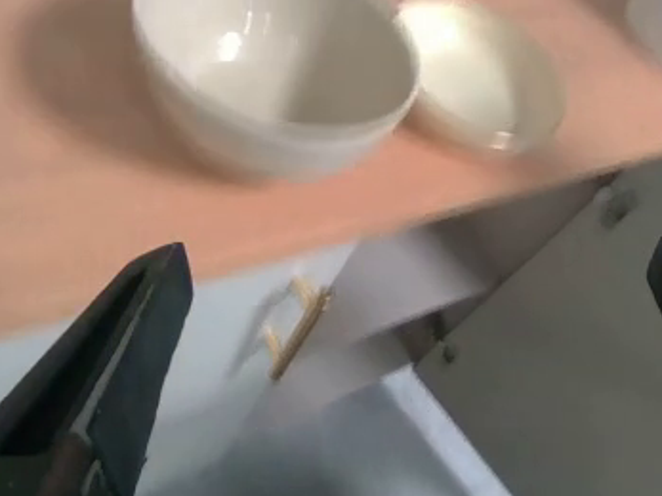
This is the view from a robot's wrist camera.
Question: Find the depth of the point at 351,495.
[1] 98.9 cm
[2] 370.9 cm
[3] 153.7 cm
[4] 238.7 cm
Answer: [1] 98.9 cm

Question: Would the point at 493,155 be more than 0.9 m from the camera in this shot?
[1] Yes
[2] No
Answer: [2] No

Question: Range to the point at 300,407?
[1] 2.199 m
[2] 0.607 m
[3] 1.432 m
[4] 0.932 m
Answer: [4] 0.932 m

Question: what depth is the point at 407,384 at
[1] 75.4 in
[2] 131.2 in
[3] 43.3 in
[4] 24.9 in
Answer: [3] 43.3 in

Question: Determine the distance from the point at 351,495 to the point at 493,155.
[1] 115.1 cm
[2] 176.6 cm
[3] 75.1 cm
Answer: [3] 75.1 cm

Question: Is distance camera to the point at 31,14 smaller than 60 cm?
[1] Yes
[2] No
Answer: [1] Yes

